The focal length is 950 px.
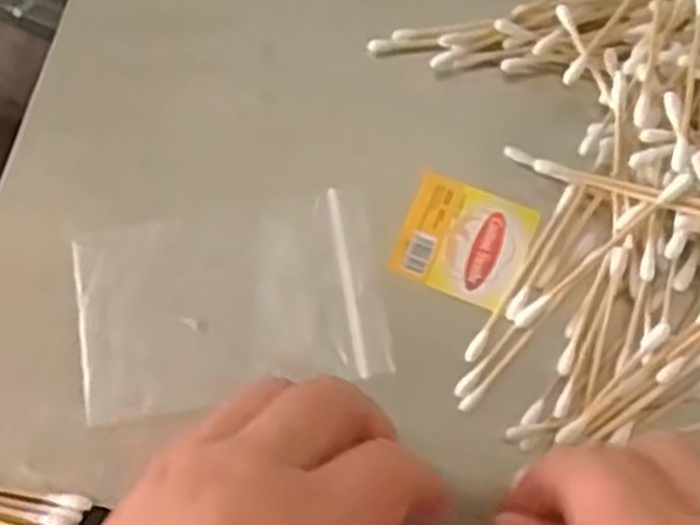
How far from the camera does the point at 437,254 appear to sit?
32.9 centimetres

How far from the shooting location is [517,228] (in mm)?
329

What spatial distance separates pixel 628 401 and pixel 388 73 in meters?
0.14

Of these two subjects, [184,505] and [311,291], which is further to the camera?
[311,291]

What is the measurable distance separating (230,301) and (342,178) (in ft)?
0.19

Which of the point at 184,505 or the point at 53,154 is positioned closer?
the point at 184,505

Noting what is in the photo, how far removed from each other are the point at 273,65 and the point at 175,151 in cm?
4.7

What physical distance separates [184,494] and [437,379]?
0.10 meters

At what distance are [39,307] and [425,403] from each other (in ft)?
0.45

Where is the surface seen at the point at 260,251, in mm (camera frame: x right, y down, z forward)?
(-31, -4, 331)

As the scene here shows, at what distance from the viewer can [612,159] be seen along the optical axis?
32.1 centimetres

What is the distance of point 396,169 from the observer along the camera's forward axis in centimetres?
34.0

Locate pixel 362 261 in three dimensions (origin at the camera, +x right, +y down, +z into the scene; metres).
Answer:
(0.004, 0.000, 0.327)

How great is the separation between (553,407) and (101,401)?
0.15m

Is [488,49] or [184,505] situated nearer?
[184,505]

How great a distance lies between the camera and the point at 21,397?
1.050 ft

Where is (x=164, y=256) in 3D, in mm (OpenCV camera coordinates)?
(-65, -2, 332)

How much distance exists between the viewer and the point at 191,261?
33.1 cm

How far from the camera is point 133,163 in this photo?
339mm

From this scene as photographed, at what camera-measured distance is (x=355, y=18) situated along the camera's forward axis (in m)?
0.35

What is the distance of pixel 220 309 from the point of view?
0.33 metres
